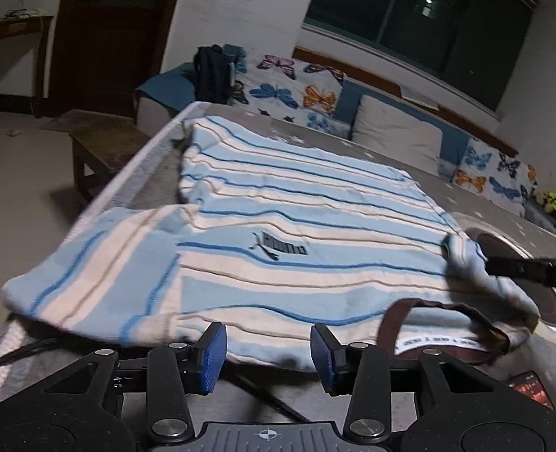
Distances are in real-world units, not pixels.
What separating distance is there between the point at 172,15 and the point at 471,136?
2157mm

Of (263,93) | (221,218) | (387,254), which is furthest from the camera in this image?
(263,93)

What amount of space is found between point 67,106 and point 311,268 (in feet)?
8.696

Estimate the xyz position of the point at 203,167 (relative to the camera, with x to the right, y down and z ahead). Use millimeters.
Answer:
(-84, -67, 371)

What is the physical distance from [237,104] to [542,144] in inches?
94.53

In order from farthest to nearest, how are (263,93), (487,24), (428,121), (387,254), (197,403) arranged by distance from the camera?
(487,24)
(428,121)
(263,93)
(387,254)
(197,403)

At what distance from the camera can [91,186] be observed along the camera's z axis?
1.105 m

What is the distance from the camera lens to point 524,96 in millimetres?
2302

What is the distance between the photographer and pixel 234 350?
7.03 inches

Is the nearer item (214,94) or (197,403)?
(197,403)

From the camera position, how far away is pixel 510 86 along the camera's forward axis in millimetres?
2503

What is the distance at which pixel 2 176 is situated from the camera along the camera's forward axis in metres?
1.316

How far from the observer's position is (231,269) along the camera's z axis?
245 mm

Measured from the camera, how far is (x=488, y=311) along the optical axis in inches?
12.05

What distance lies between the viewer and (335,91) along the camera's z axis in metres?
1.831

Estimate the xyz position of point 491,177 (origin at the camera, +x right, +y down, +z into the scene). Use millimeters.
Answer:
(1459, -358, 1952)

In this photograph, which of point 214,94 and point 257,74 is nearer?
point 214,94

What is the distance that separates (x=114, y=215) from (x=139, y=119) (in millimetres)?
1194

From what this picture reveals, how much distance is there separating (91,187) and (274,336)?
1155mm

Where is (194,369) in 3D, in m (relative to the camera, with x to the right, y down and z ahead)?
(-0.025, 0.043, 0.092)

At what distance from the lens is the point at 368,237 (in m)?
0.359

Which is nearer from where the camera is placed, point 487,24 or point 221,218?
point 221,218
